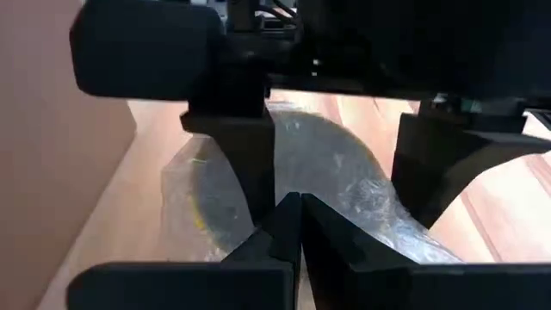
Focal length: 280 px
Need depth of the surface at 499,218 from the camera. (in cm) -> 23.0
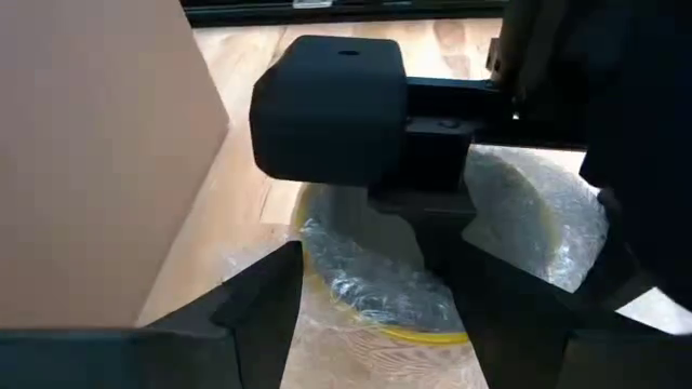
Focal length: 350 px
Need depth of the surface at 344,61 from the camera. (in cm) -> 8.6
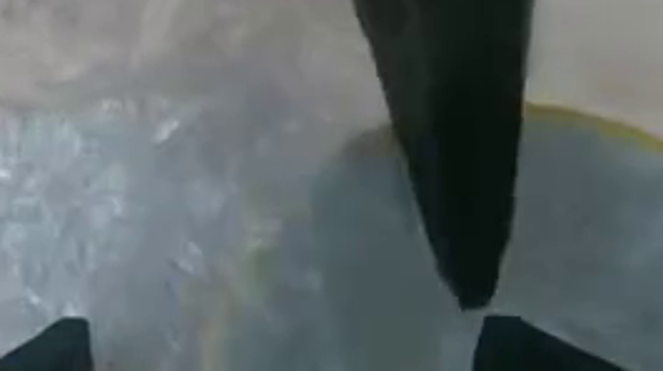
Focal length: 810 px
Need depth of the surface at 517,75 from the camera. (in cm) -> 11.5
